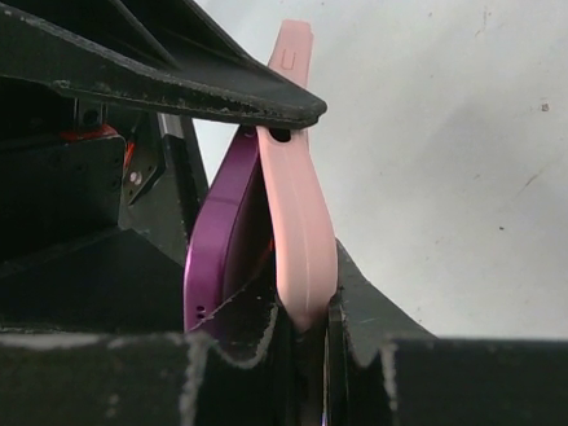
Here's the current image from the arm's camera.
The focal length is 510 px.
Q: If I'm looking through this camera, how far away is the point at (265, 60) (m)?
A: 0.43 m
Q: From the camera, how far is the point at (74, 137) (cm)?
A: 18 cm
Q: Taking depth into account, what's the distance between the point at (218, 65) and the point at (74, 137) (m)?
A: 0.07 m
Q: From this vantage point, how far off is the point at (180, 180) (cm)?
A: 49 cm
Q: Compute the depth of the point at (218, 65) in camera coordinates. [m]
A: 0.13 m
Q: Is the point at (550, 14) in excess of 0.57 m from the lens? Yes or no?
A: No
